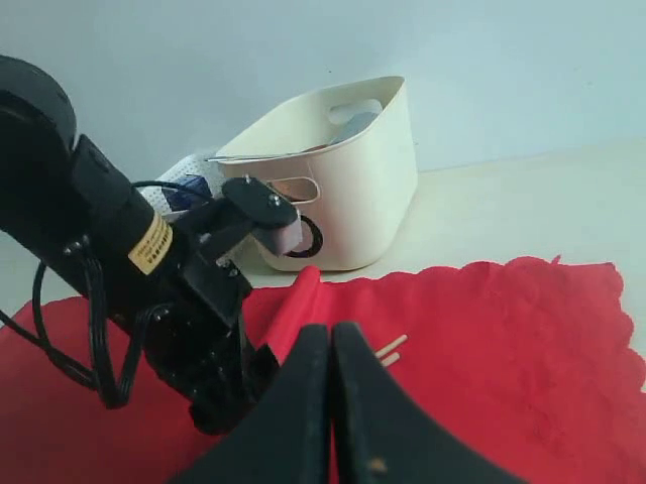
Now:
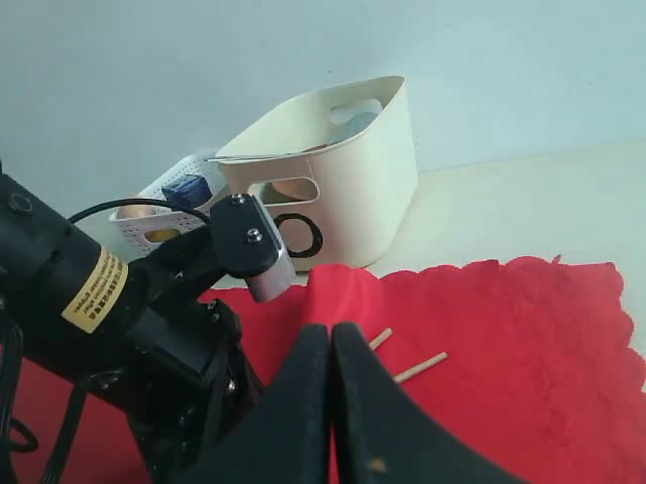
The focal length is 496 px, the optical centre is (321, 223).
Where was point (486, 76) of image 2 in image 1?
[486, 76]
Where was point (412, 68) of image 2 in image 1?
[411, 67]
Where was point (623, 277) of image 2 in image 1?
[623, 278]
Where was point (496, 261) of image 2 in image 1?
[494, 262]
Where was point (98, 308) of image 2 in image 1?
moved
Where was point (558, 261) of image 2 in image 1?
[558, 261]
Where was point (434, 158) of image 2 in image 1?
[434, 159]
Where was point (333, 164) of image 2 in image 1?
[333, 165]
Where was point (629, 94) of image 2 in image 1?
[629, 94]
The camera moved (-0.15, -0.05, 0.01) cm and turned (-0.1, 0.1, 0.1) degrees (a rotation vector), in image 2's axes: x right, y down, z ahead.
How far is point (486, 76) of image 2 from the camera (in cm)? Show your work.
Same point in image 1: (486, 76)
Lens distortion: small
Corrected for the turn = (486, 76) rotated by (0.1, -0.1, -0.1) degrees = (485, 75)
Shift in x = 485 - 486 = -1 px, too small to triangulate
Depth by eye ≈ 61.0 cm
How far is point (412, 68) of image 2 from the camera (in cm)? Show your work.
Same point in image 1: (411, 67)
Lens distortion: small
Corrected for the turn = (411, 67) rotated by (0.1, -0.1, -0.1) degrees = (410, 66)
Shift in x = 410 - 412 = -2 px, too small to triangulate
Depth by eye ≈ 62.6 cm
